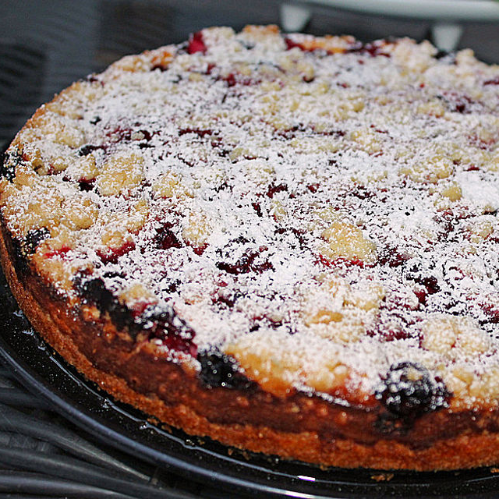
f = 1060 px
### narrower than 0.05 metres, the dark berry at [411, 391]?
yep

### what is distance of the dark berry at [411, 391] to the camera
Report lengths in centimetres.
33.8 centimetres

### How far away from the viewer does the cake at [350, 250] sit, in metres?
0.382 metres

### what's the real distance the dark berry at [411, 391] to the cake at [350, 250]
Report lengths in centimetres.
6.6 centimetres

